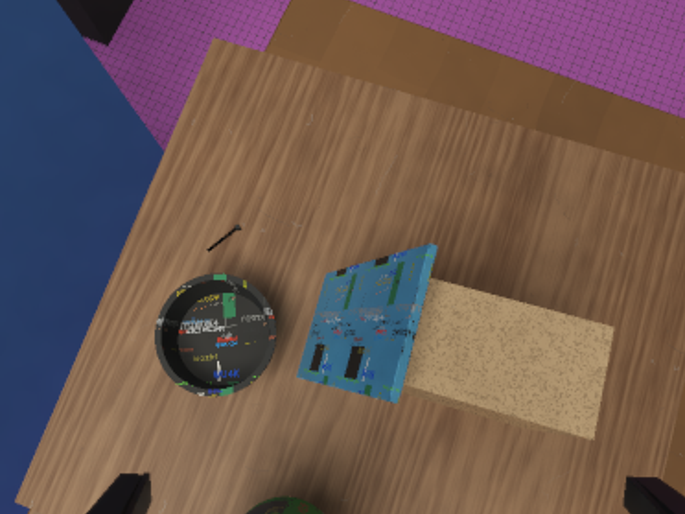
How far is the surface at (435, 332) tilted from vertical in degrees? 90
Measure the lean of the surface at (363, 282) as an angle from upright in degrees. 21
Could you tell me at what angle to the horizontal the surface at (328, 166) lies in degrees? 0
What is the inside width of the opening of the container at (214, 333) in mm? 65
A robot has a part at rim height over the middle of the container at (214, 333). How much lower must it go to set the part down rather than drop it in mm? 26
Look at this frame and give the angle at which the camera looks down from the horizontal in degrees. 77
